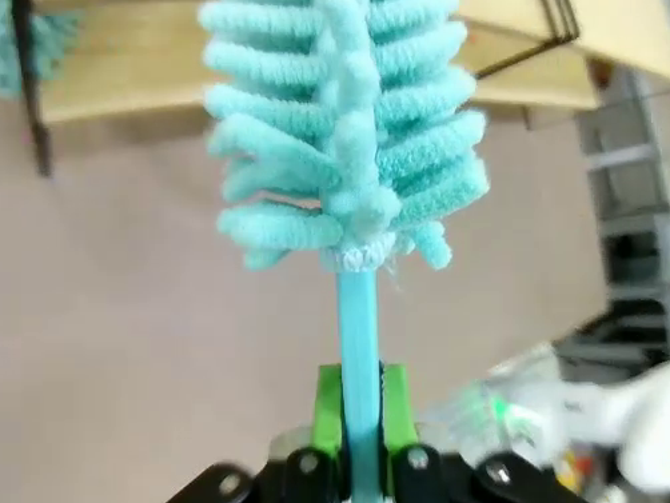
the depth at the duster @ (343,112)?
Approximately 9.8 centimetres.

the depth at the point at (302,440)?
Approximately 11.8 centimetres.

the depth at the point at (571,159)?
Approximately 93.0 centimetres.

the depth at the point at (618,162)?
Approximately 173.1 centimetres.

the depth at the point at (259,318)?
Approximately 57.0 centimetres.

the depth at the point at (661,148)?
Approximately 145.0 centimetres.

